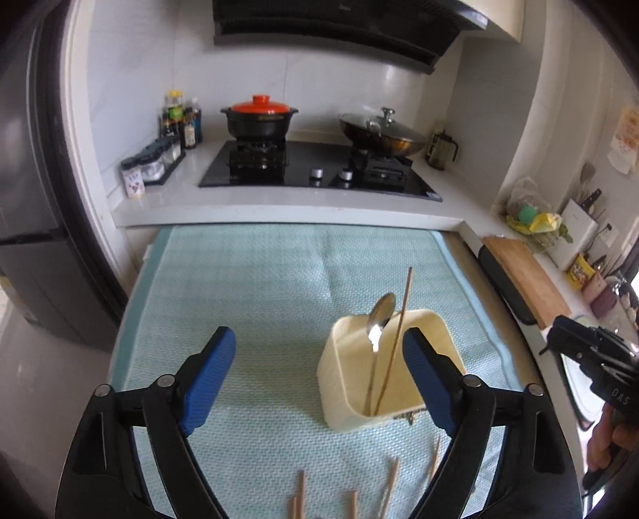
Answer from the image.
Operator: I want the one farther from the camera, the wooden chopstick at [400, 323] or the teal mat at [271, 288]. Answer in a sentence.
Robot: From the camera's viewpoint, the farther of the wooden chopstick at [400, 323] and the teal mat at [271, 288] is the teal mat.
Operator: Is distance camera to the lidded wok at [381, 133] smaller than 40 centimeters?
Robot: No
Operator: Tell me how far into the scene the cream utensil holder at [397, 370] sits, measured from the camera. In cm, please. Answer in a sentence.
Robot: From the viewpoint of this photo, the cream utensil holder at [397, 370] is 35 centimeters away.
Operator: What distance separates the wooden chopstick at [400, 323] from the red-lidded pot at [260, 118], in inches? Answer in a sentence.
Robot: The direct distance between the wooden chopstick at [400, 323] and the red-lidded pot at [260, 118] works out to 26 inches.
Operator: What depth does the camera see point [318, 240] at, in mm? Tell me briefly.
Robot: Looking through the camera, point [318, 240] is about 581 millimeters away.
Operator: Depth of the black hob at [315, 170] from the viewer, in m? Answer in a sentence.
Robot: The estimated depth of the black hob at [315, 170] from the camera is 0.67 meters.
